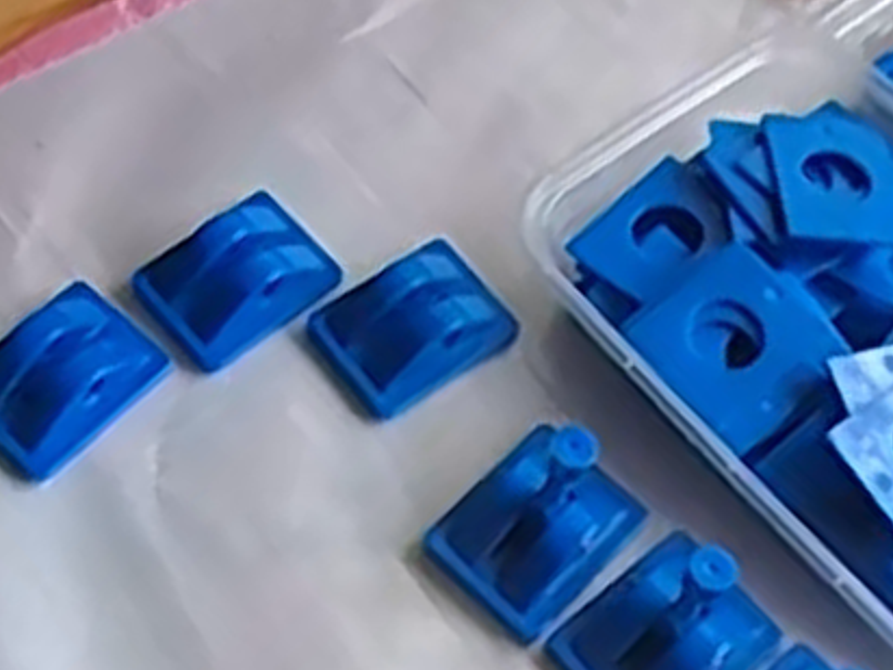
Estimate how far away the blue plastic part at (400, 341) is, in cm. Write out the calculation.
Edge pixels: (335, 379), (486, 284)
Real size ≈ 4.4 cm
Size in pixels = √((486 − 335)² + (379 − 284)²) = 178 px
Focal length ≈ 1610 px
Depth = focal length × real size / size in pixels = 1610 × 4.4 / 178 = 39.8 cm
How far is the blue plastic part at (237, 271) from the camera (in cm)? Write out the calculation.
Edge pixels: (164, 336), (307, 230)
Real size ≈ 4.4 cm
Size in pixels = √((307 − 164)² + (336 − 230)²) = 178 px
Depth = focal length × real size / size in pixels = 1610 × 4.4 / 178 = 39.8 cm
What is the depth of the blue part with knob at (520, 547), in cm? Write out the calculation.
Edge pixels: (592, 434), (448, 579)
Real size ≈ 4.6 cm
Size in pixels = √((592 − 448)² + (579 − 434)²) = 204 px
Depth = focal length × real size / size in pixels = 1610 × 4.6 / 204 = 36.3 cm
